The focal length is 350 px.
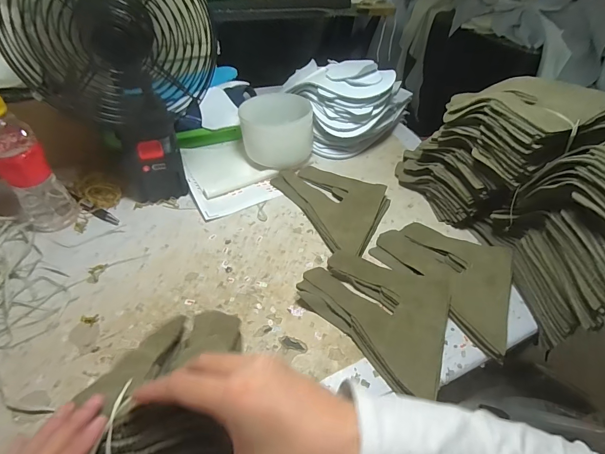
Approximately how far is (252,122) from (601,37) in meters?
1.862

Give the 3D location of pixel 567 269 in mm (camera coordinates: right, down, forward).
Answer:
(309, 49, 392)

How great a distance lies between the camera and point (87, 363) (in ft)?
1.321

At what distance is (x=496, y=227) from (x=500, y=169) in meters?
0.117

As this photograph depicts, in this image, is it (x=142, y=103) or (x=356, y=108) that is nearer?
(x=142, y=103)

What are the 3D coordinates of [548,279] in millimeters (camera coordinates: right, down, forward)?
(309, 66, 422)

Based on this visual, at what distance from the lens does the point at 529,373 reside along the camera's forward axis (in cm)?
59.4

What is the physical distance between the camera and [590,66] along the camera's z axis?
63.66 inches

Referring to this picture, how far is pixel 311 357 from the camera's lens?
41.0 centimetres

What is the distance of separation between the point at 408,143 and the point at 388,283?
1.261 ft

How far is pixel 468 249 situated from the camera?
0.498 metres

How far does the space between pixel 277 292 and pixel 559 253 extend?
35.4cm

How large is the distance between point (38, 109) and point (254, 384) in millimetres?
572

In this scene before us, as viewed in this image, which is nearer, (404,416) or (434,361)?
(404,416)

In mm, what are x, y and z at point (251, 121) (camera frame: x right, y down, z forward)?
(-84, -175, 599)

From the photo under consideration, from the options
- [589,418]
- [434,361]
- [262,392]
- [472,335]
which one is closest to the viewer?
[262,392]

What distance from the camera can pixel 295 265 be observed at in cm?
50.1

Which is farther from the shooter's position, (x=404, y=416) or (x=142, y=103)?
(x=142, y=103)

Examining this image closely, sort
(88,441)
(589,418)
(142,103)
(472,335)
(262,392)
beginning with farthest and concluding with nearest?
(589,418) > (142,103) > (472,335) > (88,441) > (262,392)

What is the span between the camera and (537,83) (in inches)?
17.74

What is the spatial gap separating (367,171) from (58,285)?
1.642ft

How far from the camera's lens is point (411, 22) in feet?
6.117

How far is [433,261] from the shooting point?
1.614 ft
